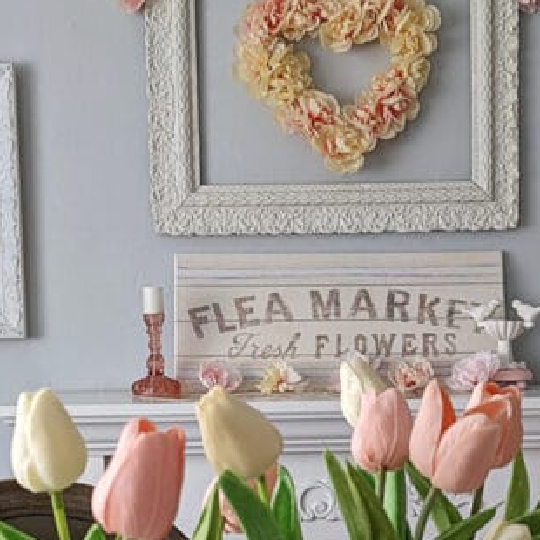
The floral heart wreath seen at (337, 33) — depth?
Depth: 306.2 cm.
